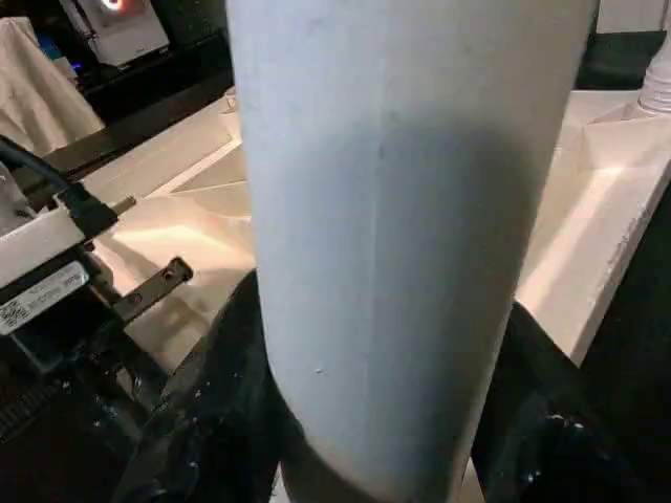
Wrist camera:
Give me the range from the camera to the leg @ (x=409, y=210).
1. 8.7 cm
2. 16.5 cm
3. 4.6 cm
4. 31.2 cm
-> 3
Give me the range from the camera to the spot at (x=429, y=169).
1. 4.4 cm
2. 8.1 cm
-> 1
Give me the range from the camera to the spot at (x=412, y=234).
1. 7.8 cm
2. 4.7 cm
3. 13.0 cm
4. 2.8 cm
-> 2
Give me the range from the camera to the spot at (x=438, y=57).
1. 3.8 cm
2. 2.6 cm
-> 1
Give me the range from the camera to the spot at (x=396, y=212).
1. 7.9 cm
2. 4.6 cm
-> 2
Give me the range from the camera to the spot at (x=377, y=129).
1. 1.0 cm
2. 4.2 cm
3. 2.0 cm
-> 2
